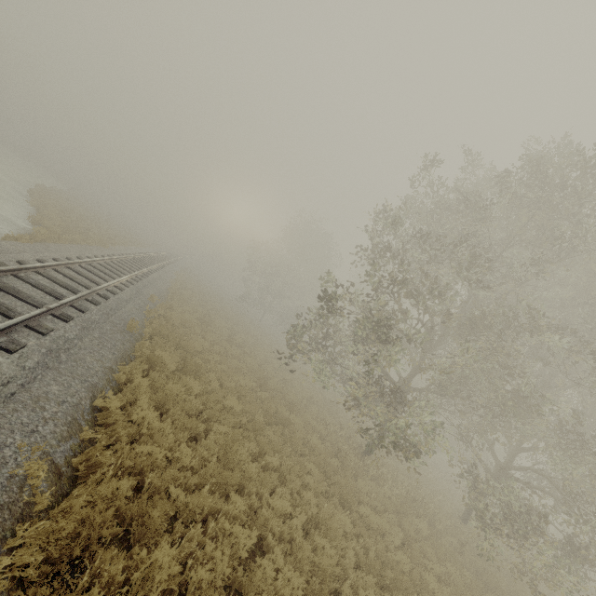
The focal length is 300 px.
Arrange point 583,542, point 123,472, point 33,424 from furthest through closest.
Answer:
point 583,542 → point 123,472 → point 33,424

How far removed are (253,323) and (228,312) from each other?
18.3ft

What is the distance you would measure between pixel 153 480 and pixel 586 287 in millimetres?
17117

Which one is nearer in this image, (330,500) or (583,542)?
(330,500)

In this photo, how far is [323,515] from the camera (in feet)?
25.1

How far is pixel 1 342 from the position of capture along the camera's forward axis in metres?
5.47

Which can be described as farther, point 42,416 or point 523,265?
point 523,265

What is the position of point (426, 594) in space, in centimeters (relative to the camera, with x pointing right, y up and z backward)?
(326, -756, -760)

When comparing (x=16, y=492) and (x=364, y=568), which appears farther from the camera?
(x=364, y=568)

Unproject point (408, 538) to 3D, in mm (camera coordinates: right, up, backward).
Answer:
(3657, -7977, -9875)

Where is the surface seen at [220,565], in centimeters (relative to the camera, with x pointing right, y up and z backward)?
(-117, -401, -447)

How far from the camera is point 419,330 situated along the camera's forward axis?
430 inches

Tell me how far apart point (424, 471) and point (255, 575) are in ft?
65.9

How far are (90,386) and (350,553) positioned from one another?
281 inches

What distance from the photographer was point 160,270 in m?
27.0

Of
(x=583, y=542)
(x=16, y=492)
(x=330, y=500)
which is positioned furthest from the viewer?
(x=583, y=542)

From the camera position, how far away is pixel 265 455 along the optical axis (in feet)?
28.6

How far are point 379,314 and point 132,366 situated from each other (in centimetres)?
841

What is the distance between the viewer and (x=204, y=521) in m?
5.71

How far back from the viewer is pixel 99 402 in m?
6.05

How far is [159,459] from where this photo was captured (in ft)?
18.7
